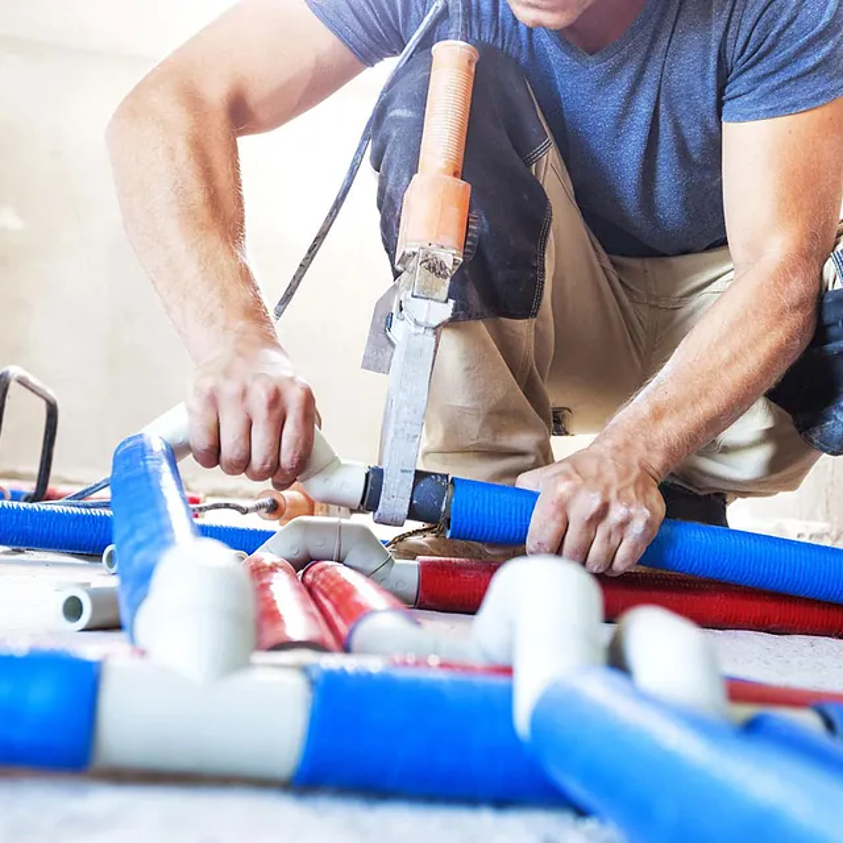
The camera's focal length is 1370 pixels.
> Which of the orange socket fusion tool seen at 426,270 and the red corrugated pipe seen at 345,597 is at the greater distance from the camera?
orange socket fusion tool
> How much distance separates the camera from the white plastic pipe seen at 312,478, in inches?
37.8
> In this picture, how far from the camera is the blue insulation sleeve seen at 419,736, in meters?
0.588
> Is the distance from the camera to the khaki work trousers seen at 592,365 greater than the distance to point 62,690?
yes
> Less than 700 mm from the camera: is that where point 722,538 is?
no
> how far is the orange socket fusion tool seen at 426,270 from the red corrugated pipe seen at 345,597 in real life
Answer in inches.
9.8
